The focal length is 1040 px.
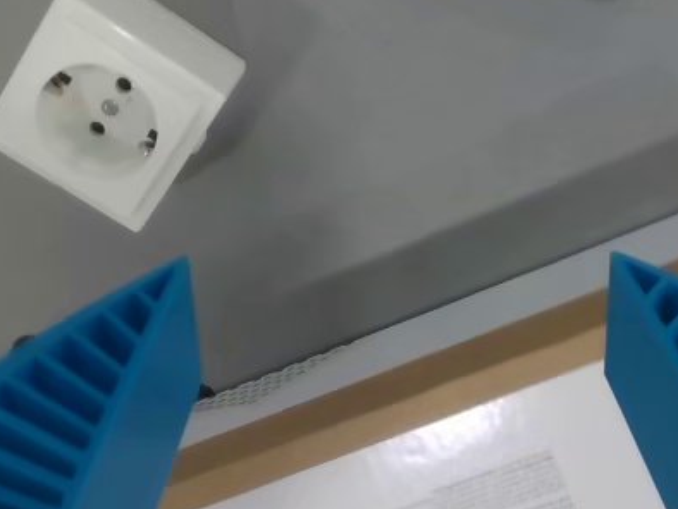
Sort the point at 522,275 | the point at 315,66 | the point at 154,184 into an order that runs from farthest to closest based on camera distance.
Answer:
1. the point at 522,275
2. the point at 315,66
3. the point at 154,184

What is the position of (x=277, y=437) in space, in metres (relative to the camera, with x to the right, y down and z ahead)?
(-0.023, 0.070, 0.396)

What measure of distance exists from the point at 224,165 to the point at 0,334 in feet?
0.406

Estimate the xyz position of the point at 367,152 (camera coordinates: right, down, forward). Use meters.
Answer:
(0.011, -0.040, 0.403)

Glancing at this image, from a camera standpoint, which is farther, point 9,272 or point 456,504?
point 9,272

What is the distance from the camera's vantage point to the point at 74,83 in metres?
0.362

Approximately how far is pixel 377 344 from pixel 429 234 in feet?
0.164

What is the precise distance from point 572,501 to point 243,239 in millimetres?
165

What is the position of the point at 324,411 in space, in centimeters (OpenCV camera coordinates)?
(-0.6, 6.0, 39.7)

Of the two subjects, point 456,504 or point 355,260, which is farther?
point 355,260

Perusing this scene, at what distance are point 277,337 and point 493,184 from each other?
0.112 meters

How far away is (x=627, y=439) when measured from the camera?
37.8 centimetres

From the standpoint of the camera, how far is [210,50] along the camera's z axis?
37.7 cm

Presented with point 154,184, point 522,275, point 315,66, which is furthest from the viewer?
point 522,275

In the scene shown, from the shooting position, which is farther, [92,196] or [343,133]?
[343,133]

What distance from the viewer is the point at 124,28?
0.344m

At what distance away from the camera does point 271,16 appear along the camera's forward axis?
383 millimetres

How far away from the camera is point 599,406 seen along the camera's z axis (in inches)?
14.70

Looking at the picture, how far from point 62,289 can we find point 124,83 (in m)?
0.109

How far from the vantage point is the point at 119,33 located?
1.122 ft

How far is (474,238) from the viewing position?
1.365ft

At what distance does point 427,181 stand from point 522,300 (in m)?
0.060

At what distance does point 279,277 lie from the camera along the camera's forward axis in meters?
0.428
